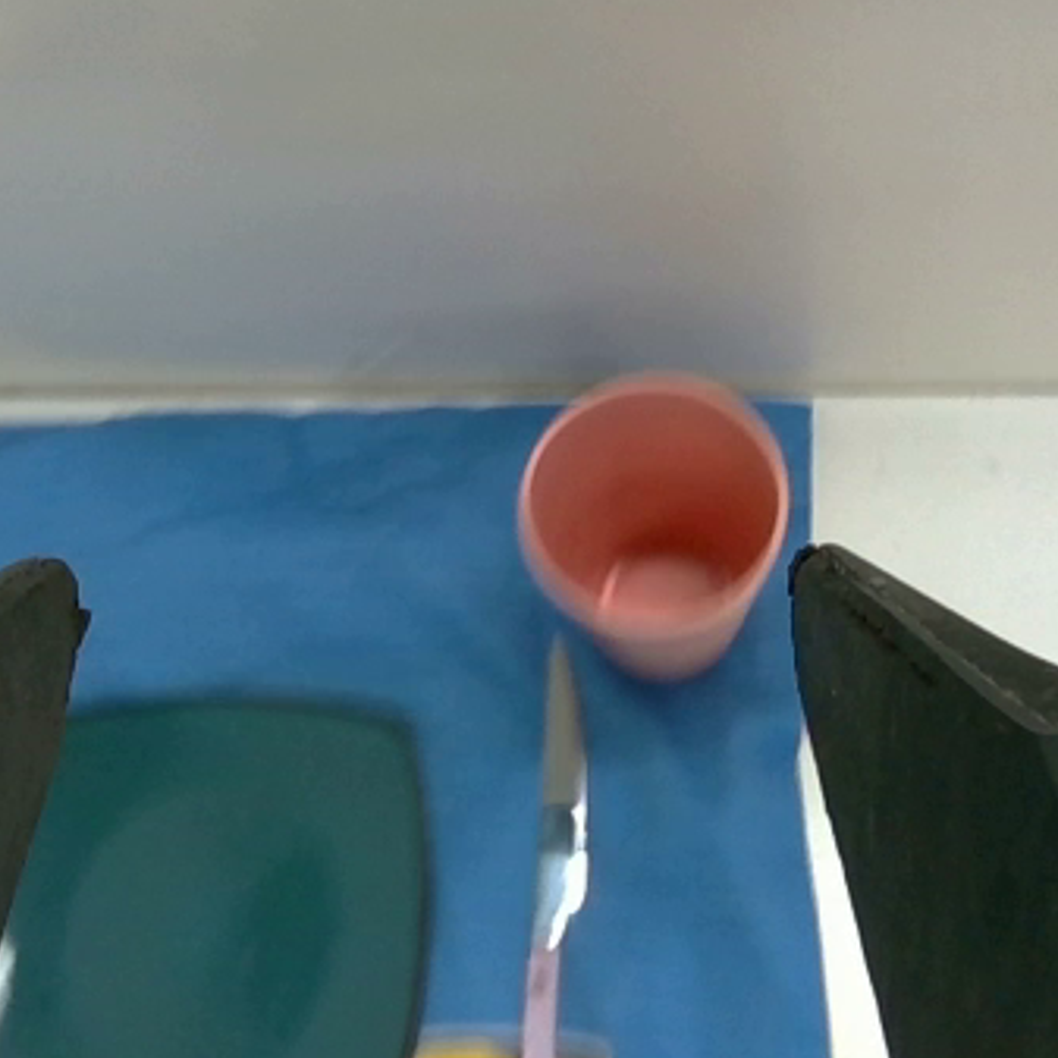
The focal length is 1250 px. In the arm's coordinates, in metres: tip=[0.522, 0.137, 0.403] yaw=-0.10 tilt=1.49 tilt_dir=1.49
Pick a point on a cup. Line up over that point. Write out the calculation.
Cup: at (654, 522)
Spot straight below the gripper: (676, 1038)
Offset right in the image: about 0.013 m
Offset up in the image: about 0.185 m
Image right, in the arm's axes = (cos(yaw), sin(yaw)) = (cos(-0.10), sin(-0.10)) = (0.995, -0.100)
Image up, in the arm's axes = (-sin(yaw), cos(yaw)) = (0.100, 0.995)
Move = offset right * image right + offset up * image up = 0.013 * (0.995, -0.100) + 0.185 * (0.100, 0.995) = (0.031, 0.183) m
Target = tip + move = (0.522, 0.137) + (0.031, 0.183) = (0.553, 0.320) m
Distance to move = sqrt(0.031^2 + 0.183^2) = 0.186 m
Lined up before the move (within 0.02 m)? 0.186 >= 0.02, so no
